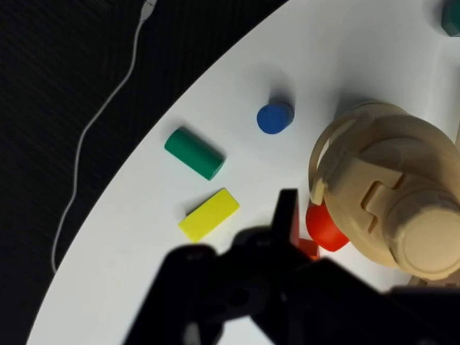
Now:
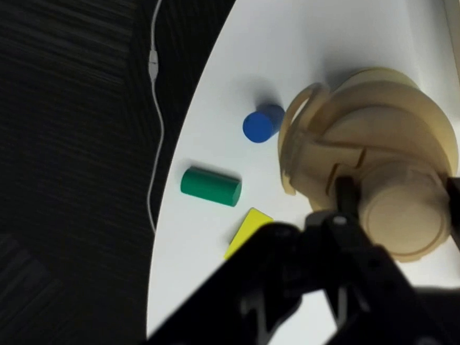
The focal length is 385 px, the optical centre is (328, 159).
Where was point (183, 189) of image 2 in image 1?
[166, 147]
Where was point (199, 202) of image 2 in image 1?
[178, 164]
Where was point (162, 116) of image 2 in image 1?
[136, 58]
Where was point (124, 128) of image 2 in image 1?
[89, 53]
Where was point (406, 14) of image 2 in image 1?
[434, 75]
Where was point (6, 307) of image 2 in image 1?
out of view
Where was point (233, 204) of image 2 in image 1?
[209, 178]
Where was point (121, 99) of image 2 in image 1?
[100, 24]
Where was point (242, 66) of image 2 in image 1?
[272, 57]
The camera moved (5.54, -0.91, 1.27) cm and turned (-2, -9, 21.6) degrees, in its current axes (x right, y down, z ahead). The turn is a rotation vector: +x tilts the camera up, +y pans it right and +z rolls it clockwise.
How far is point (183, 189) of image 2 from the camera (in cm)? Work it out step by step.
In image 1: (166, 147)
Lens distortion: small
Without the rotation = (166, 147) rotated by (2, 9, -21.6) degrees = (236, 181)
Shift in x = 236 - 183 = 53 px
Pixels from centre = 236 - 328 = -92 px
Depth = (focal length · move right - pixels from centre · move ahead) / shift = (385 · 5.54 - (-92) · 1.27) / 53 = (2132.9 - (-116.84)) / 53 = 2249.74 / 53 = 42.4 cm
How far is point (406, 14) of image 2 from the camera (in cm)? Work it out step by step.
In image 1: (434, 75)
Lens distortion: small
Without the rotation = (434, 75) rotated by (2, 9, -21.6) degrees = (458, 9)
Shift in x = 458 - 406 = 52 px
Pixels from centre = 458 - 328 = 130 px
Depth = (focal length · move right - pixels from centre · move ahead) / shift = (385 · 5.54 - 130 · 1.27) / 52 = (2132.9 - 165.1) / 52 = 1967.8 / 52 = 37.8 cm
